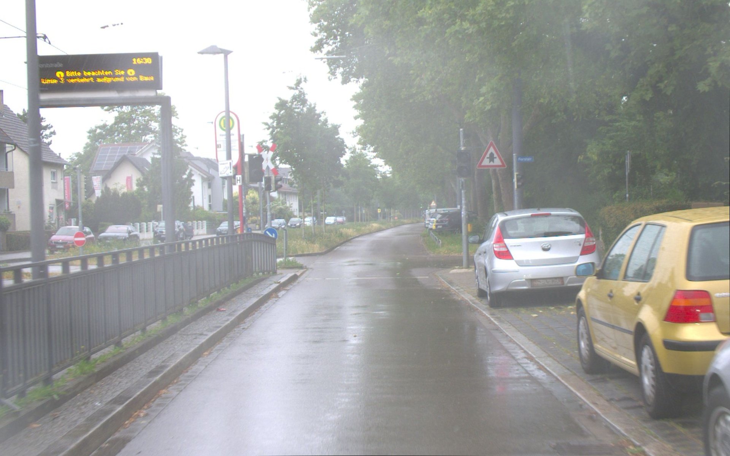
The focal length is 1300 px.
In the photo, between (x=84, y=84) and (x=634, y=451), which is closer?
(x=634, y=451)

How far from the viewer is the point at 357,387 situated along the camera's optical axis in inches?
446

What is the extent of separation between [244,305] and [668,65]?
1045cm

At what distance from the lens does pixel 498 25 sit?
24765mm

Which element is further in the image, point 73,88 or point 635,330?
point 73,88

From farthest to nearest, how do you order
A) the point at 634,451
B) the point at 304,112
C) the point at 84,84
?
the point at 304,112 > the point at 84,84 > the point at 634,451

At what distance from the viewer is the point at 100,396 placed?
10287 millimetres

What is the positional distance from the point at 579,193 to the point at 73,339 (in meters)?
56.0

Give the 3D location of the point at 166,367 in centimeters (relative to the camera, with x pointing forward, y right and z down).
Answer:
(1231, -185, 135)

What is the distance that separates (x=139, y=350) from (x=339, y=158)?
4846 centimetres

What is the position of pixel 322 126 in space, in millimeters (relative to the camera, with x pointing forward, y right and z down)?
(55811, -1727, -4118)

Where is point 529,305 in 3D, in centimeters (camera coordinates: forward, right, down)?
(1954, 251, 122)

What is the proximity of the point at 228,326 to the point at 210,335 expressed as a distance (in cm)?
119

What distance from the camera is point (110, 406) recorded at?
980 centimetres

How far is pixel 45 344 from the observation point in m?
9.42

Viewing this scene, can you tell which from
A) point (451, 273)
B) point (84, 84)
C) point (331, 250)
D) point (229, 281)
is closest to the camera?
point (84, 84)

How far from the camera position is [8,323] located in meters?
8.46

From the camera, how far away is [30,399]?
8.91m

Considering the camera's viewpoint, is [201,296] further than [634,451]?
Yes

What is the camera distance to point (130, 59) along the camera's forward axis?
1664 centimetres

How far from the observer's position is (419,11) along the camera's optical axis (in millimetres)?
29151

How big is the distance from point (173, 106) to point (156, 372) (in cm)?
553

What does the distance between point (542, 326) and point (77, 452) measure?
9.73 m
